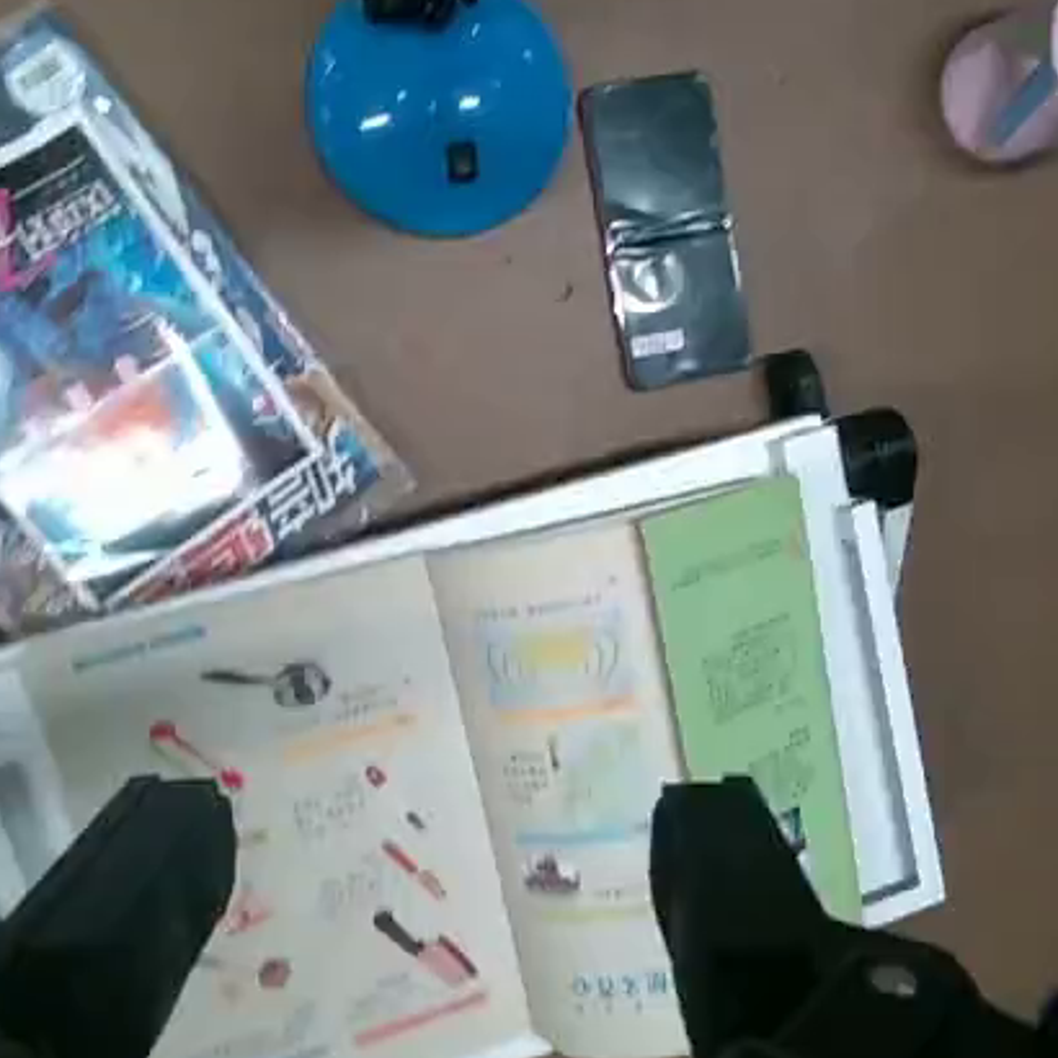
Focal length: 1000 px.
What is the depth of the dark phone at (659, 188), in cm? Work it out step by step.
Physical size ≈ 16.7 cm
Edges: (640, 77), (691, 377)
Apparent size = √((691 − 640)² + (377 − 77)²) = 304 px
Distance = focal length × physical size / apparent size = 1000 × 16.7 / 304 = 54.9 cm
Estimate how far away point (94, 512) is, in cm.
48.7
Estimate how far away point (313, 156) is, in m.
0.519
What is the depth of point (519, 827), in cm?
43.4
